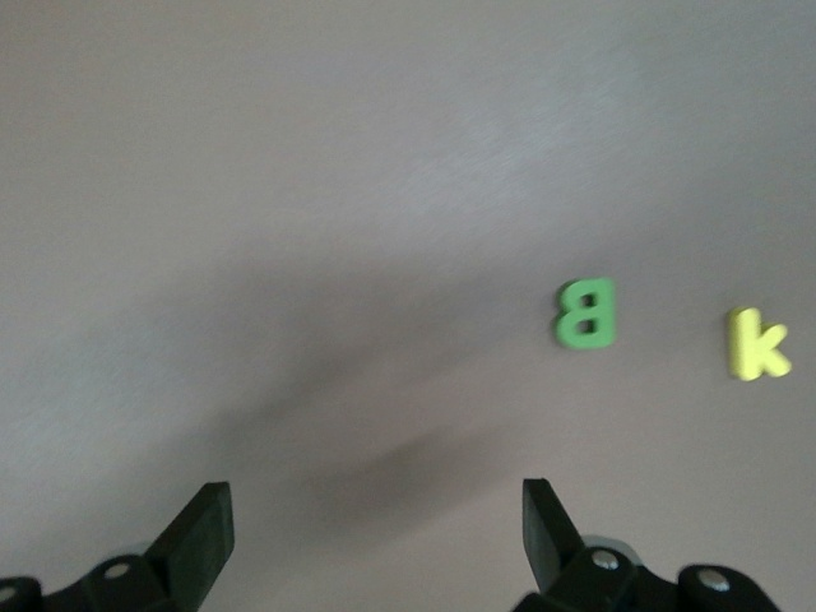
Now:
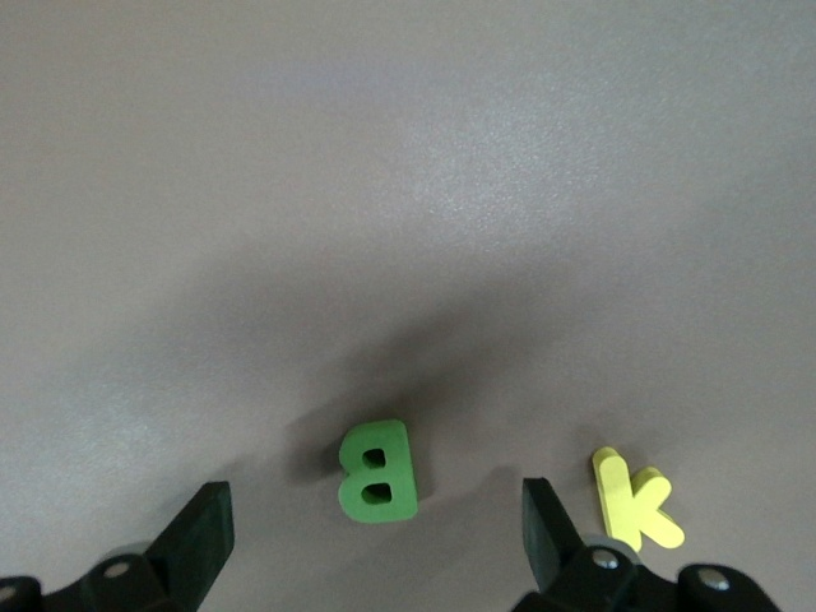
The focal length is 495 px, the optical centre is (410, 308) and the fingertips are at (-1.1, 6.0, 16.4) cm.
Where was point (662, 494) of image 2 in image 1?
[780, 336]
